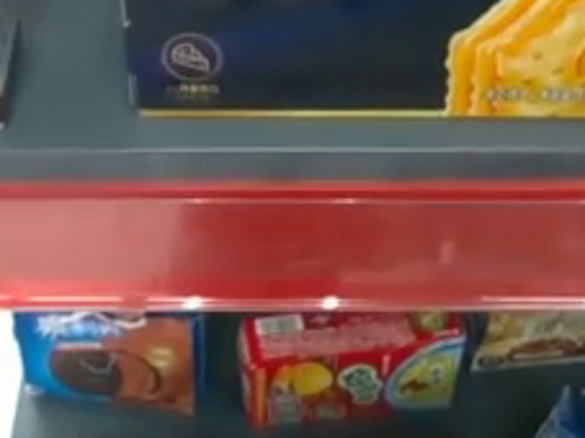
Query: Point [573, 145] — depth?
Result: 23.5 cm
Query: From the camera, how far is point [421, 3]?
Result: 21.4 cm
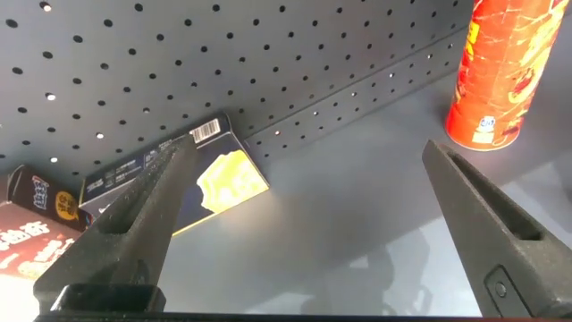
Query: The red can at [495, 80] — depth?
Result: 23.1 cm
Query: From the camera, how far is point [371, 150]?
Result: 33.3 cm
